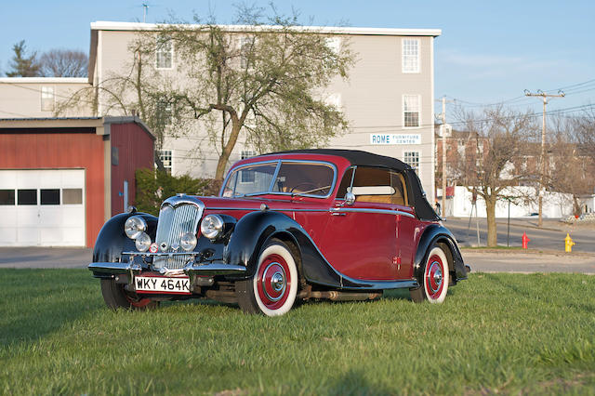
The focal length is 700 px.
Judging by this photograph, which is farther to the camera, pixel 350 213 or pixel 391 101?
pixel 391 101

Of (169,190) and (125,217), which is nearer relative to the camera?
(125,217)

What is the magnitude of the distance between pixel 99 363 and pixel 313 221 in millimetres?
3479

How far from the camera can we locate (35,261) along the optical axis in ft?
68.0

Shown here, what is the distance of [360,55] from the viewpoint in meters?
46.0

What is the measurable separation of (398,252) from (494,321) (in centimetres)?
227

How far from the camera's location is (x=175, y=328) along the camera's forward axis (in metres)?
6.09

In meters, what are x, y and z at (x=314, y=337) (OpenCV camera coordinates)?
(0.13, 1.09, 5.49)

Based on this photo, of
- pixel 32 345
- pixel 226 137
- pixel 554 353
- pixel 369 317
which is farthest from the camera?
pixel 226 137

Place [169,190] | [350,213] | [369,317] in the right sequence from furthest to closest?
[169,190], [350,213], [369,317]

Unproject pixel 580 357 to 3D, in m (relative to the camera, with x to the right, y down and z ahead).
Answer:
(1.75, 0.99, 4.34)

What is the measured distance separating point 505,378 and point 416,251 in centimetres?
502

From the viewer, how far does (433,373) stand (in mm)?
4004

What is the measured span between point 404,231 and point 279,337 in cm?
364

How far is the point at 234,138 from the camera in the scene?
33.1 m

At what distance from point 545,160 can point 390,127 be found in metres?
14.4

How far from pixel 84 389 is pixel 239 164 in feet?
17.5

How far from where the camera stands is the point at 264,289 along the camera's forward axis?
6887mm

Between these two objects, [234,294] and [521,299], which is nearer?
[234,294]

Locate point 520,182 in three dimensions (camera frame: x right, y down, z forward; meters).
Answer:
(10.33, -0.71, 32.59)

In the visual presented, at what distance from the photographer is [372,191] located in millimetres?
8688

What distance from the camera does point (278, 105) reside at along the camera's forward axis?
32969mm

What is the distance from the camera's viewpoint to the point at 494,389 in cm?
363
